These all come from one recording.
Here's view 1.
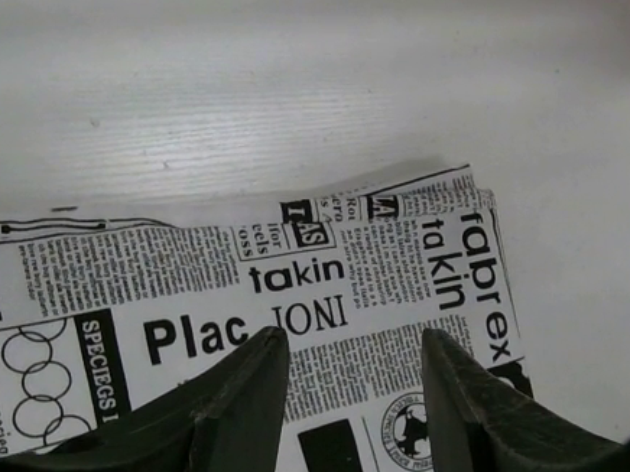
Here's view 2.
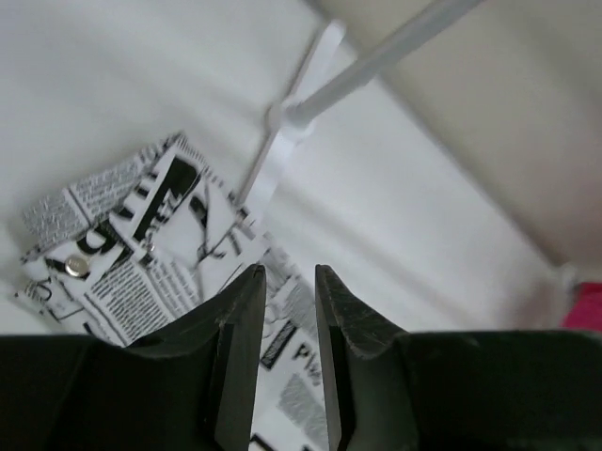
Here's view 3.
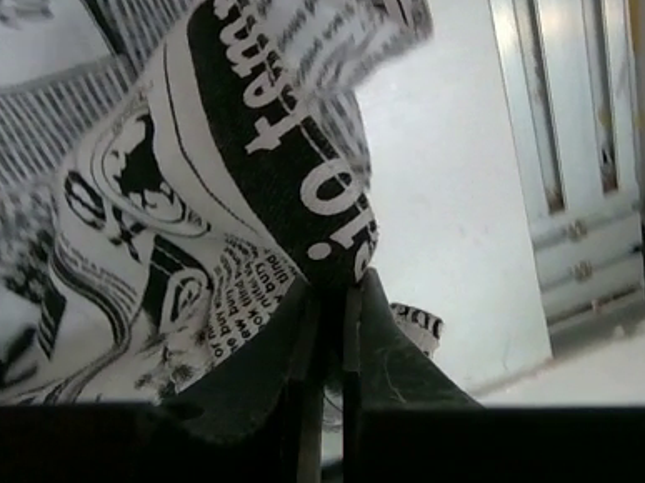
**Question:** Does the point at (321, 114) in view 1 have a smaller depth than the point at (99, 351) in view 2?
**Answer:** No.

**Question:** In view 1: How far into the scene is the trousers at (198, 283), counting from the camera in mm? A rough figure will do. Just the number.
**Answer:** 296

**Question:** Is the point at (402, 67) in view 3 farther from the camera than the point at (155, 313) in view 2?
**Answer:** No.

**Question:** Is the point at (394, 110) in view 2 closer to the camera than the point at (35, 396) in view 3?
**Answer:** No.

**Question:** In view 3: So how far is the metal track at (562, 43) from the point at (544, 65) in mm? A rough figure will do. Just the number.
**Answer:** 12

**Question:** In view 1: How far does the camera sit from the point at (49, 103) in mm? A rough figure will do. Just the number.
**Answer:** 311

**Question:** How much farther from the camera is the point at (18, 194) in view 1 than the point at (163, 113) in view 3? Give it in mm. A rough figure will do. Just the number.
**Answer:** 127

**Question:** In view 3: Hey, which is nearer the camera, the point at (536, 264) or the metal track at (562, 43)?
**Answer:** metal track at (562, 43)

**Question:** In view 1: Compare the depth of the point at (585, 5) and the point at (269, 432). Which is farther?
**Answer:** point at (585, 5)

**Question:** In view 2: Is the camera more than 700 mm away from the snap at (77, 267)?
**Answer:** No.

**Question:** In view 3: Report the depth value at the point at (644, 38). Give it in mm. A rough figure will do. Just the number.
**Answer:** 277

